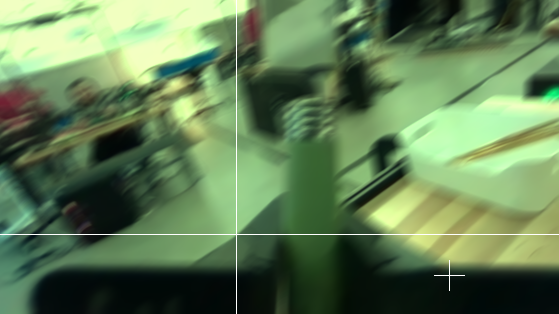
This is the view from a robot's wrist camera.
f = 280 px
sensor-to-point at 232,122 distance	15.6 feet
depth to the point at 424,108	10.0 feet
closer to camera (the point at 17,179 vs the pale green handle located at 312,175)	the pale green handle located at 312,175
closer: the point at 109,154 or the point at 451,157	the point at 451,157
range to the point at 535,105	1.9 feet
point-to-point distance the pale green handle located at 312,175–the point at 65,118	12.5 feet
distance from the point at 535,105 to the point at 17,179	11.9 feet
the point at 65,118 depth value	9.9 feet
